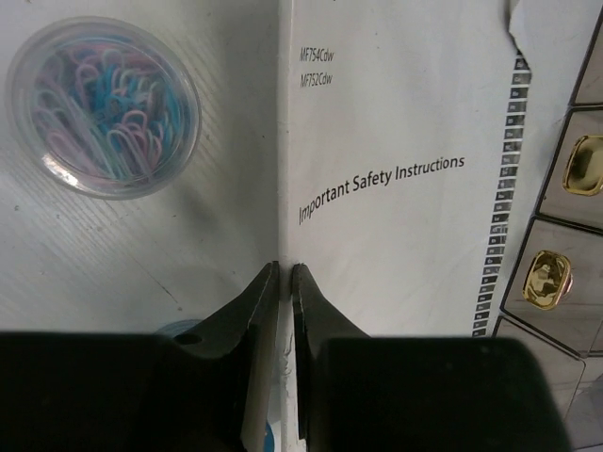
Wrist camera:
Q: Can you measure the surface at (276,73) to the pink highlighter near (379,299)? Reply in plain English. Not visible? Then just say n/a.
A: n/a
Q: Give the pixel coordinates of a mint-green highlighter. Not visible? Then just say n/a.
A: n/a
Q: Is a paper-clip tub visible? (yes/no)
A: yes
